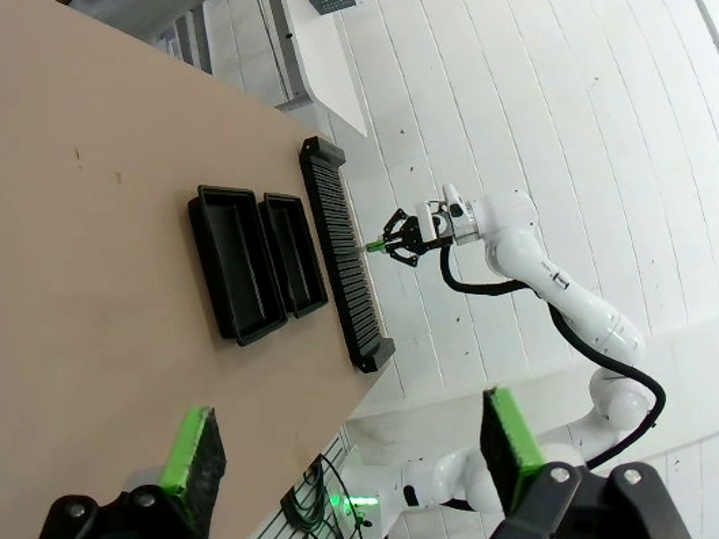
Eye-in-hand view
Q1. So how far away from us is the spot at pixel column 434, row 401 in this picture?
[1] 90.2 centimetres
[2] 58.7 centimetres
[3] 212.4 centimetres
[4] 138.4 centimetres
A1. 3

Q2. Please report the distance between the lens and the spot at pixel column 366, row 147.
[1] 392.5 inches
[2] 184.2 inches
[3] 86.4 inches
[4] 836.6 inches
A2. 3

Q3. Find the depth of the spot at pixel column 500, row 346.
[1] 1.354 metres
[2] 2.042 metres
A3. 2

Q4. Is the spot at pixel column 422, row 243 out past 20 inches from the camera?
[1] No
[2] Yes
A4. 2

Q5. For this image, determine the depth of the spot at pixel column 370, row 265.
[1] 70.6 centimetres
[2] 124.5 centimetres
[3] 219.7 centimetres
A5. 3

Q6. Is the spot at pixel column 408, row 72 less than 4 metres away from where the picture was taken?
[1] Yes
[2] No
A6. 1

